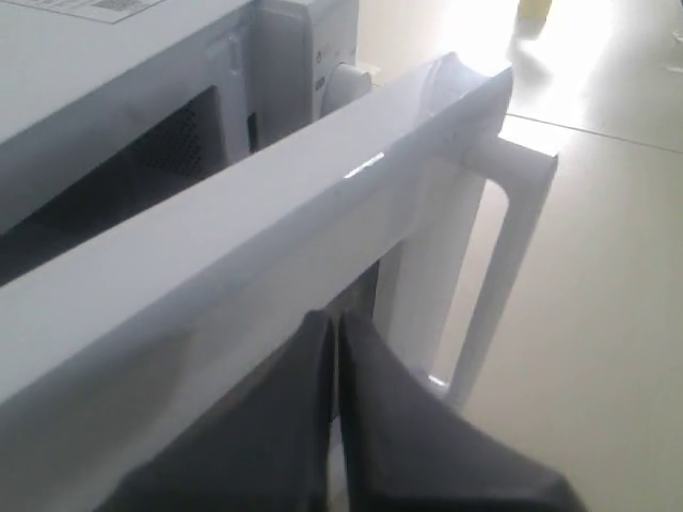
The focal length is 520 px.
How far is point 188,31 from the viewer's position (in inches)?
8.86

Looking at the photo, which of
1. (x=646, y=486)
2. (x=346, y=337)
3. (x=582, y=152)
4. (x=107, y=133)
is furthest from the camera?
(x=582, y=152)

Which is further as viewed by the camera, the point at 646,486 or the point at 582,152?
the point at 582,152

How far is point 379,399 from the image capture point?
7.8cm

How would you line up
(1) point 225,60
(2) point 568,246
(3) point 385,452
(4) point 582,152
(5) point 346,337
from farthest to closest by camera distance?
(4) point 582,152
(2) point 568,246
(1) point 225,60
(5) point 346,337
(3) point 385,452

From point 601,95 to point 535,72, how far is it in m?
0.107

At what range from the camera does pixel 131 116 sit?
20.3 centimetres

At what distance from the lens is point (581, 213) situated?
558 mm

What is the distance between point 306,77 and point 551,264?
326mm

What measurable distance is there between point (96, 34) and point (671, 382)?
0.445 metres

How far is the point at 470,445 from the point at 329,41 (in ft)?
0.862

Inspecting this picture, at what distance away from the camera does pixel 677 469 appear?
1.154ft

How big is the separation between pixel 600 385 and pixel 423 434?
391 millimetres

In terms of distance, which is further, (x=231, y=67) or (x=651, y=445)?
(x=651, y=445)

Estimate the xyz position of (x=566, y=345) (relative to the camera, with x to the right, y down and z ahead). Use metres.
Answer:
(0.182, 0.091, 0.426)

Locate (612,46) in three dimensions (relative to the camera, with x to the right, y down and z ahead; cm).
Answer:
(47.4, -32.4, 92.5)

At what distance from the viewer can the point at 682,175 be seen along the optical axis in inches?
24.60

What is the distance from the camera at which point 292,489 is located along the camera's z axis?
0.051 m

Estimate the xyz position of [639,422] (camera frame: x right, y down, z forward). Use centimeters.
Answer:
(21.4, 13.6, 37.8)

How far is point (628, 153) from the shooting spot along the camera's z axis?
0.657m

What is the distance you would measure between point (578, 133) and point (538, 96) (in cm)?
10.6

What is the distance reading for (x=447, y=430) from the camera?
69 millimetres
